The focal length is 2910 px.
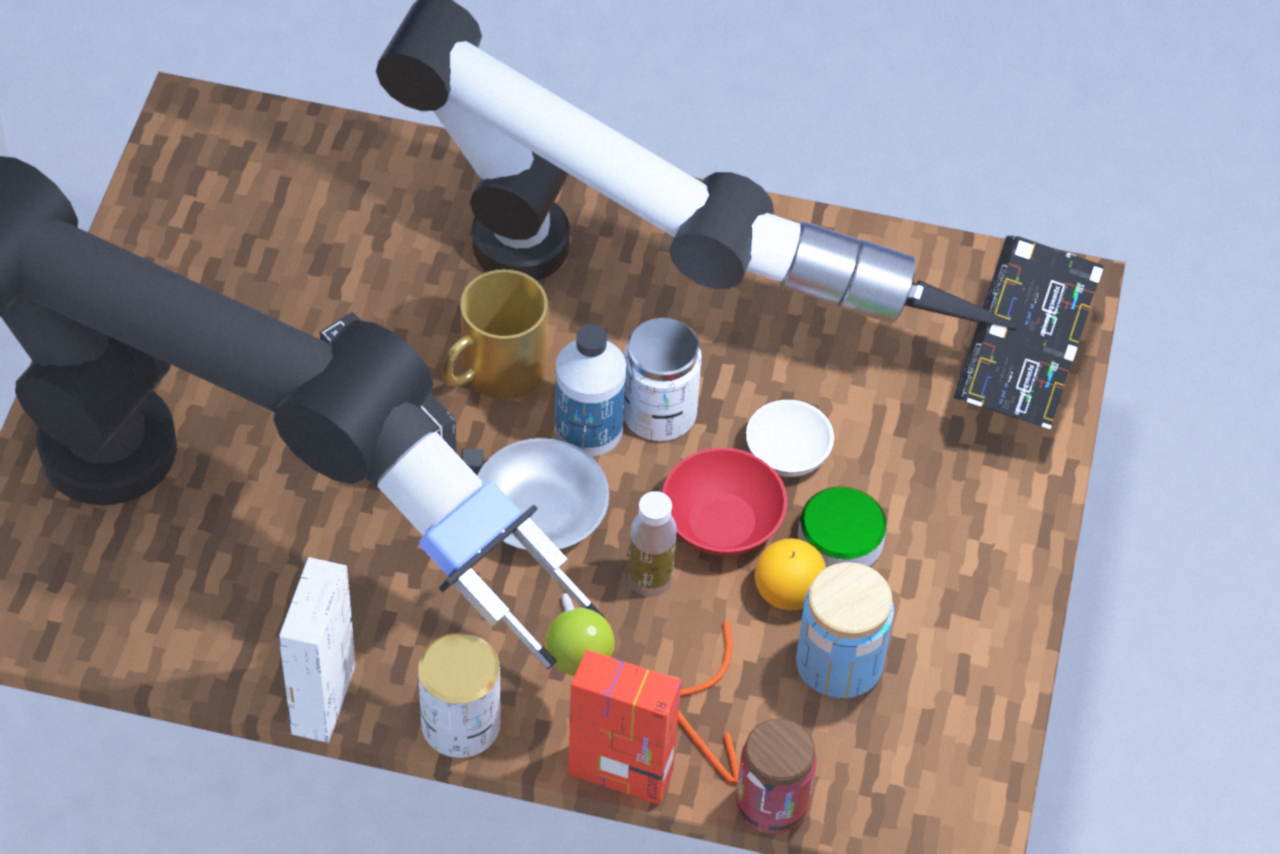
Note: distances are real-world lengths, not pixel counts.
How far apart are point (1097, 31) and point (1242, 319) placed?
0.586m

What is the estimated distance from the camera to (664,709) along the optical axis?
256.1 cm

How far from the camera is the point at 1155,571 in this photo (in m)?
3.984

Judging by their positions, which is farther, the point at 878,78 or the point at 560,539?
the point at 878,78

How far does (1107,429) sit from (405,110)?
116.7 centimetres

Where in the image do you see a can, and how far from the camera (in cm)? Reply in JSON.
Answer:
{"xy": [459, 695], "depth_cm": 262.6}

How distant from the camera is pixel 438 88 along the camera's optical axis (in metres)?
2.844

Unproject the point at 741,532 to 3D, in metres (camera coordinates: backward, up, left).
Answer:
(-2.864, -0.104, -0.100)

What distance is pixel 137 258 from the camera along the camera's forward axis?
2678 millimetres

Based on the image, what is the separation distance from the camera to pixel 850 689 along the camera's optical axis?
2.744 metres

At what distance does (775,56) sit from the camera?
14.793ft

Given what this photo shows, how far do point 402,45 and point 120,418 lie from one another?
45.3 cm

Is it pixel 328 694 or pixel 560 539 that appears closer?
pixel 328 694

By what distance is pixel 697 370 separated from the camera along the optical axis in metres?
2.862

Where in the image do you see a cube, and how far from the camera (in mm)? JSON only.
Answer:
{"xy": [473, 459], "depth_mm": 2883}

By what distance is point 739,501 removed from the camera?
2885mm

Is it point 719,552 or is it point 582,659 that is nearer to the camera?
point 582,659

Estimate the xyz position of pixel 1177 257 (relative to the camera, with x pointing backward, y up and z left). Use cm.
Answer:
(-430.4, 25.1, -79.5)

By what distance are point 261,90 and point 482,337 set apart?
1667mm
